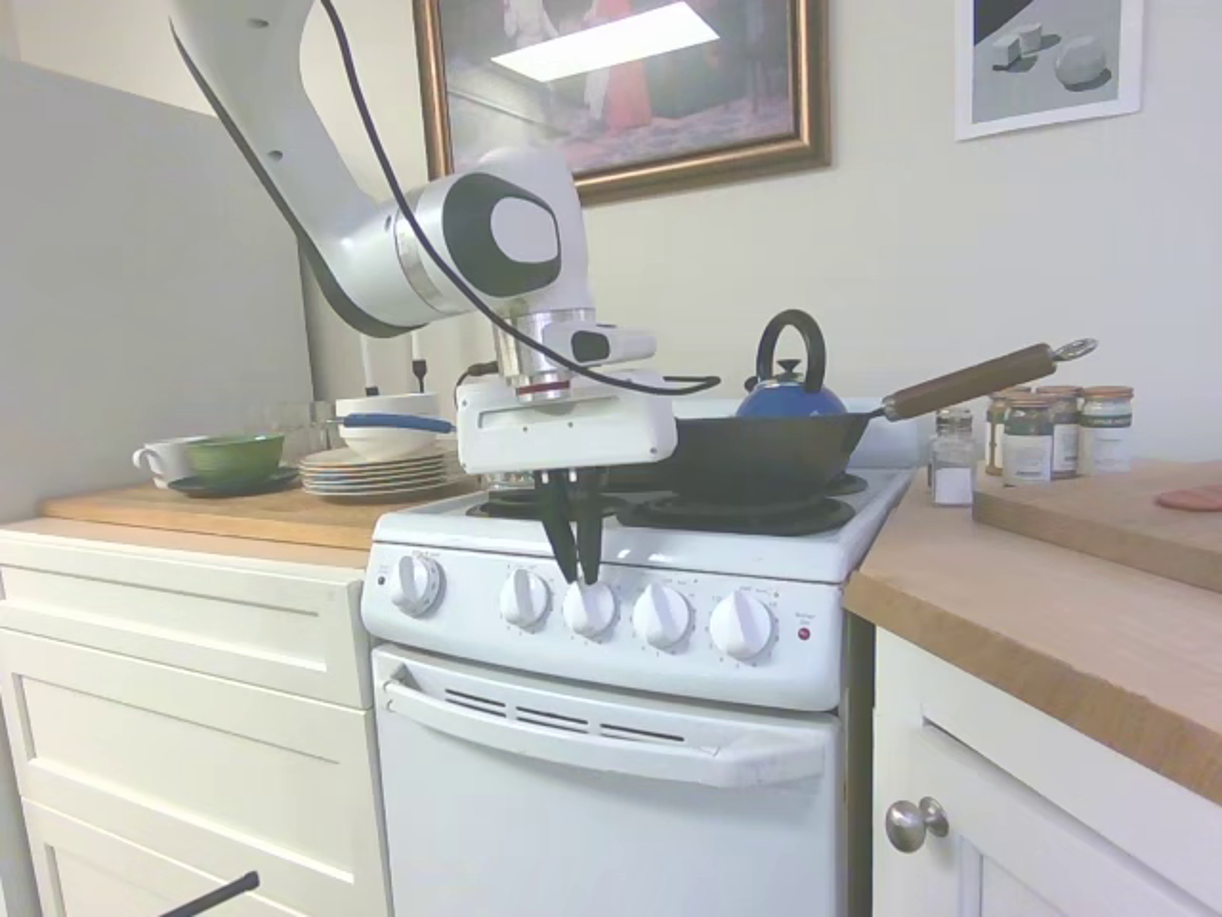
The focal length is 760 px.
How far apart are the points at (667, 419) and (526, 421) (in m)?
0.123
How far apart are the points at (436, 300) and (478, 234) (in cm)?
6.2
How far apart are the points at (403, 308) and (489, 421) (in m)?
0.135
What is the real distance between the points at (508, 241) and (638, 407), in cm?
15.3
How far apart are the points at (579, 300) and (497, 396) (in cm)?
10.9
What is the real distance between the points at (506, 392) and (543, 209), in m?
0.158
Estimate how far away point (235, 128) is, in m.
0.500
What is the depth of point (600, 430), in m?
0.595
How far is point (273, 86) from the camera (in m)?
0.490
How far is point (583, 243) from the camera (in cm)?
60.5
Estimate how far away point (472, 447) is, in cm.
66.0
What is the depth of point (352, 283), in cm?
55.1
